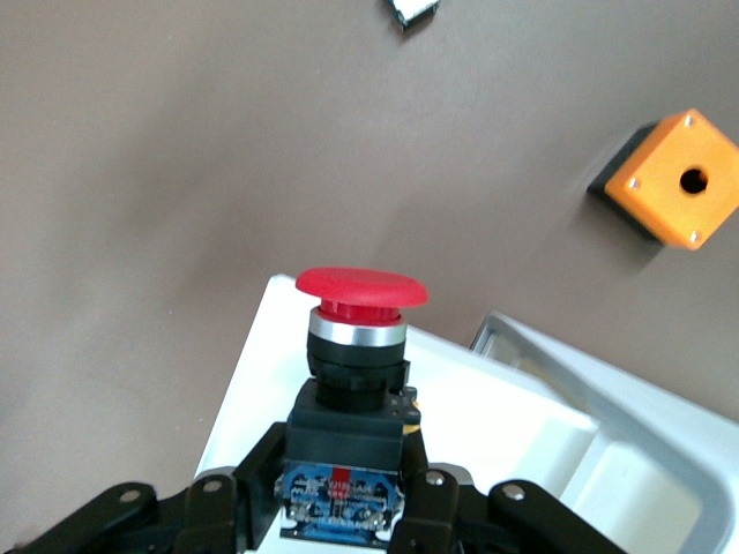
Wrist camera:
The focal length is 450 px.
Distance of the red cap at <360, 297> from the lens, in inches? Maybe 4.8 inches.
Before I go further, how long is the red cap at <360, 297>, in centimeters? Estimated 3.5 centimeters.
